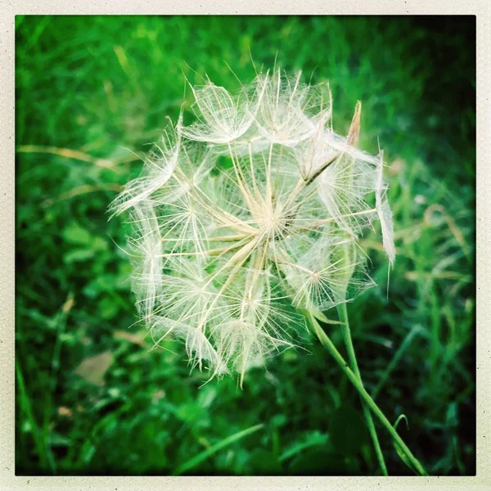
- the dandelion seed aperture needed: 71 mm
